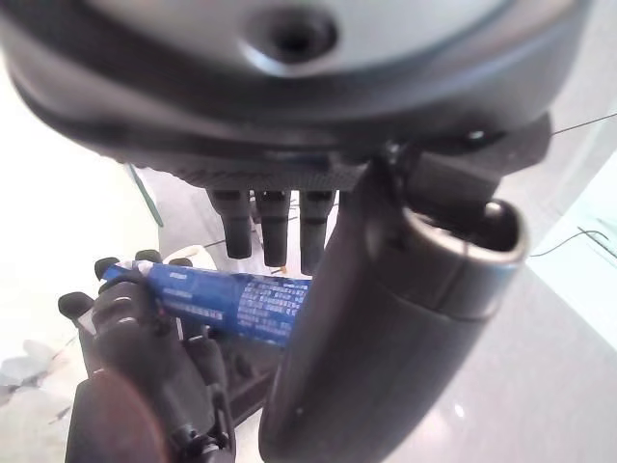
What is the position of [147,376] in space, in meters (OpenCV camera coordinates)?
(-0.074, 0.061, 0.134)

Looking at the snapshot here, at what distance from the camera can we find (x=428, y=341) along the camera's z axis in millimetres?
60

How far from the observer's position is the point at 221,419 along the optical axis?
0.491ft

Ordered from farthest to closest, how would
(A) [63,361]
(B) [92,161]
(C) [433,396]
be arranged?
1. (B) [92,161]
2. (A) [63,361]
3. (C) [433,396]

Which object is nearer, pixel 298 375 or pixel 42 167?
pixel 298 375

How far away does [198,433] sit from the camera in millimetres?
139

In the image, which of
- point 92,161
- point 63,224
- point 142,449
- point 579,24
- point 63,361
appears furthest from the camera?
point 92,161

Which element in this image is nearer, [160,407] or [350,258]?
[350,258]

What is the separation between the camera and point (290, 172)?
0.067m

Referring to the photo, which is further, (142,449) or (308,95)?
(142,449)

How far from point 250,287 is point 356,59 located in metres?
0.122

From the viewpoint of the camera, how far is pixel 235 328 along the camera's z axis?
0.146 meters

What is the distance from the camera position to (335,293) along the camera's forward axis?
6.6 cm

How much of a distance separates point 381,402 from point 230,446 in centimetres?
12.0

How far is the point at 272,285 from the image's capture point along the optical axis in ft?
0.484

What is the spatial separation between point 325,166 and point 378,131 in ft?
0.047

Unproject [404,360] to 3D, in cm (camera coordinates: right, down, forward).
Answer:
(2.0, 2.5, 6.3)

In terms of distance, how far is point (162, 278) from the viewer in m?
0.172

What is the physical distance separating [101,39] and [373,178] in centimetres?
5.0

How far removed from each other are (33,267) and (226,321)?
199mm

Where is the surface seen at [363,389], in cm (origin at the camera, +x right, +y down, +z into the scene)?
(1.3, 3.5, 6.9)

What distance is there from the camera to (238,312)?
0.145 m

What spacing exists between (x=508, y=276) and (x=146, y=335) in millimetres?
147
